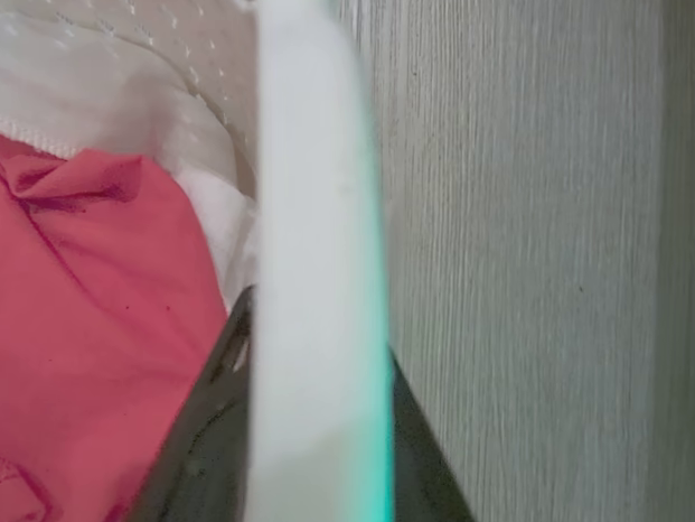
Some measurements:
From where the picture was taken, the point at (112, 210) is about 14 centimetres away.
In this photo, of the point at (461, 390) and the point at (83, 269), the more distant one is the point at (461, 390).
The estimated depth of the point at (556, 365) from the camera is 28 centimetres.
In camera coordinates, the point at (133, 102) has a depth of 14 centimetres.
